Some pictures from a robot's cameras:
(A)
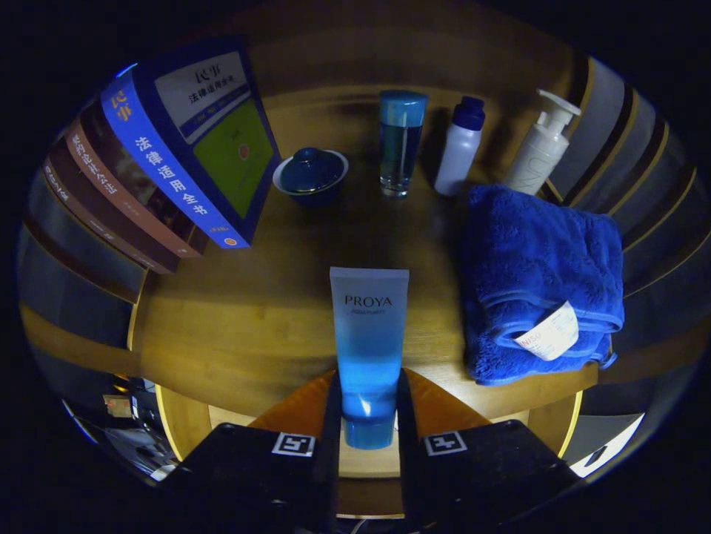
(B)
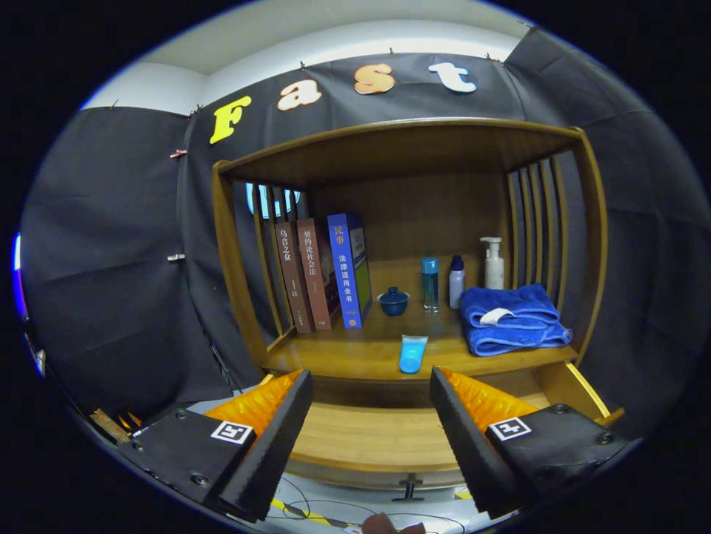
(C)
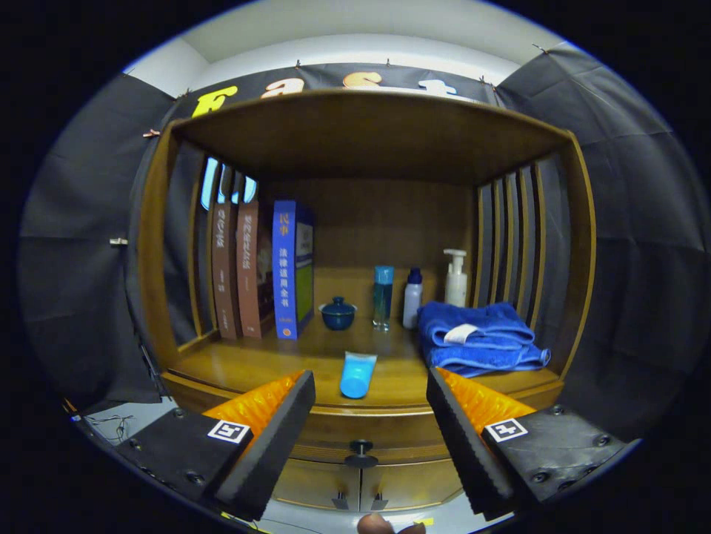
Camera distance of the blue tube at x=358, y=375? 24cm
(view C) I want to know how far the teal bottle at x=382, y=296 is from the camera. 46cm
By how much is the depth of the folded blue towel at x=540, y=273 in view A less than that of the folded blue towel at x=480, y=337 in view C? 13cm
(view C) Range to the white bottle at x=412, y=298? 46cm
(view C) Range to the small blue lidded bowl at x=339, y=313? 44cm
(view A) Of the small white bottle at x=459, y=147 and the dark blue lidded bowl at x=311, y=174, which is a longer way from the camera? the dark blue lidded bowl
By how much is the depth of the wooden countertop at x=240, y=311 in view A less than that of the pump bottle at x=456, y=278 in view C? 24cm
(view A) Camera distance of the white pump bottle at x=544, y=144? 15cm
